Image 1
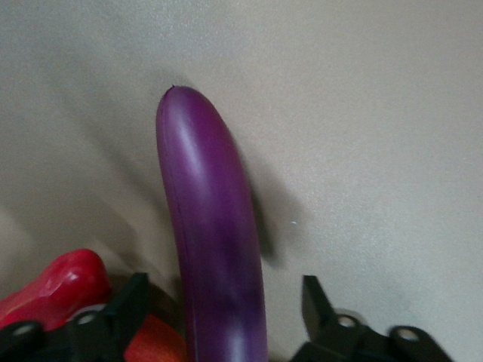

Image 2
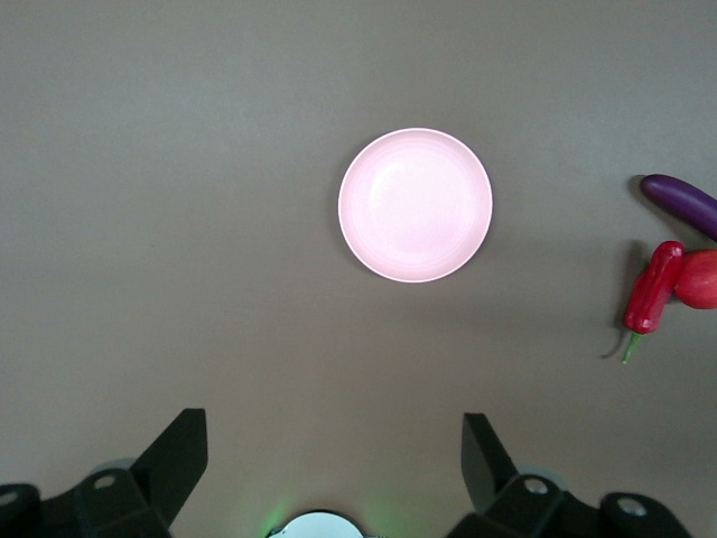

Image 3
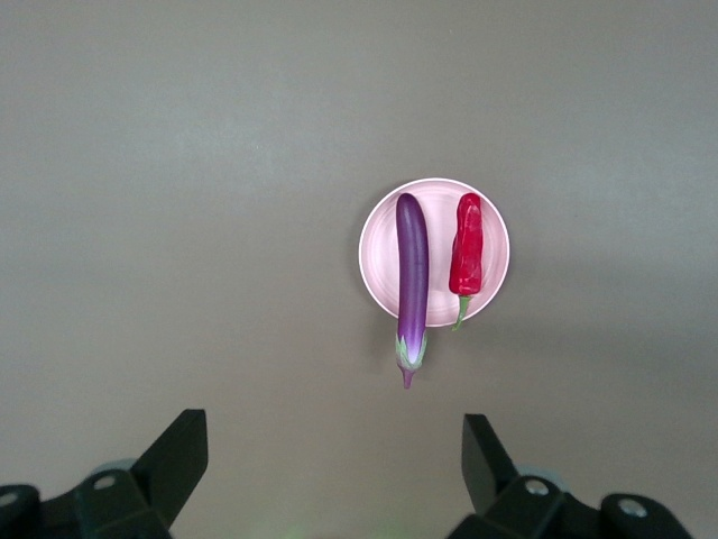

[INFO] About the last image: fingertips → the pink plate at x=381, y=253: 44.1 cm
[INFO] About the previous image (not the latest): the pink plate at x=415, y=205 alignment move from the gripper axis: 8.0 cm to the right / 11.6 cm up
